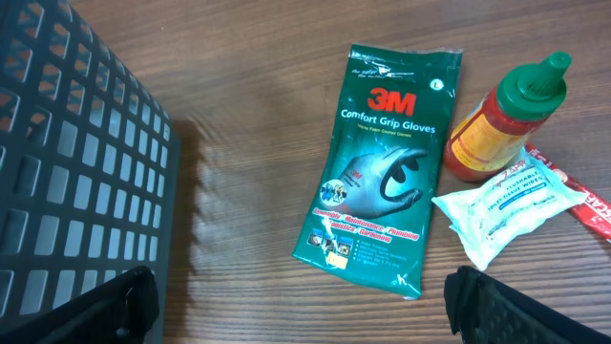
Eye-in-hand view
From where the picture was taken, the bottle is about 26 cm away.
Side to side, the width of the bottle is about 5 cm.
Measured point to point, the green ribbed lid at column 531, row 92 and the bottle at column 491, row 134 are 5 cm apart.
